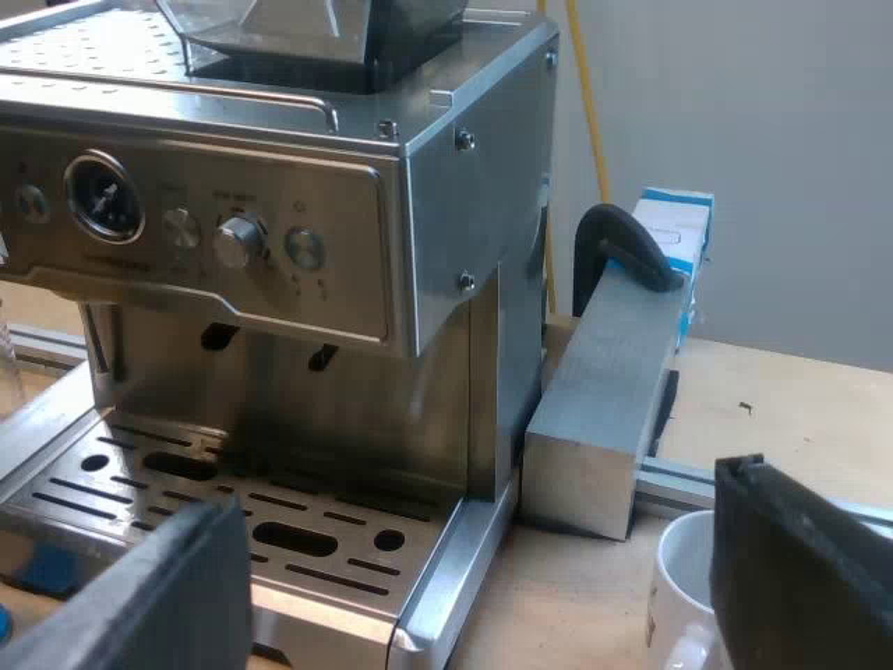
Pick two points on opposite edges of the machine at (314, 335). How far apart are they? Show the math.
True size ≈ 32.1 cm
Opposite edges: (87, 335), (540, 335)
Apparent size = 540 - 87 = 453 px
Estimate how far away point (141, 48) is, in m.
0.473
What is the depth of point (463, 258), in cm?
42.8
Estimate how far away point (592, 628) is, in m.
0.540
